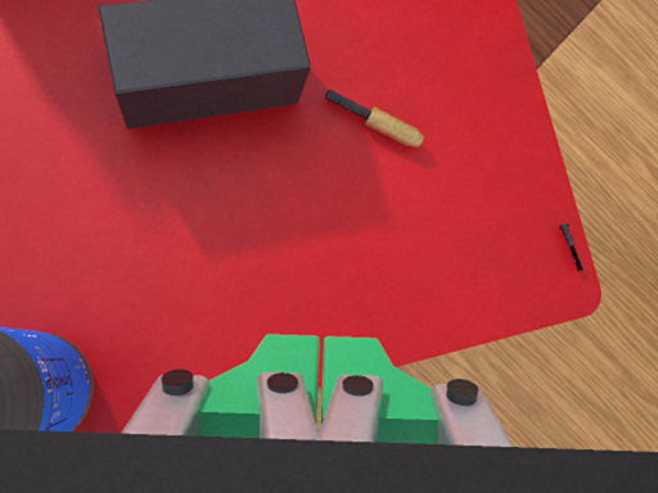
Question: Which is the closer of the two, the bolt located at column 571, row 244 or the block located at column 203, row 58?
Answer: Going with the block.

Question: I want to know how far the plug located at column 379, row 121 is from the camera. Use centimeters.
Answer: It's about 38.5 cm away.

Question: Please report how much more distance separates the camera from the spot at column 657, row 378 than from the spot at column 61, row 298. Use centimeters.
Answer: The spot at column 657, row 378 is farther by 107.1 cm.

